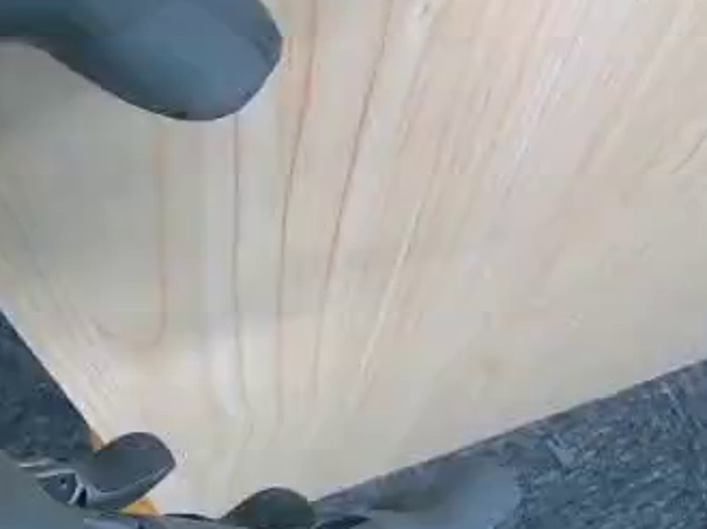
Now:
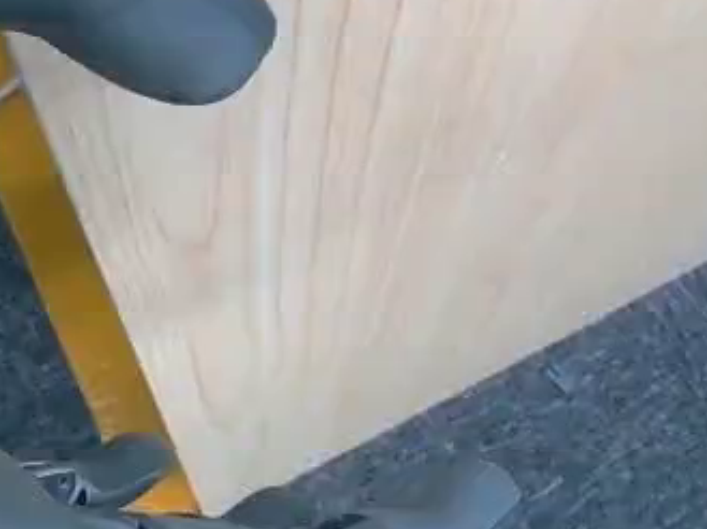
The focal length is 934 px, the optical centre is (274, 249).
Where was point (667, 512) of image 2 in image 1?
out of view
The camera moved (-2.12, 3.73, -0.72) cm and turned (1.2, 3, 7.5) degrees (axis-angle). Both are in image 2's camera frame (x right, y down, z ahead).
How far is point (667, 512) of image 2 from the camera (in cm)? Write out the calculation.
Match in image 1: out of view, so can't triangulate
Depth by eye ≈ 63.7 cm
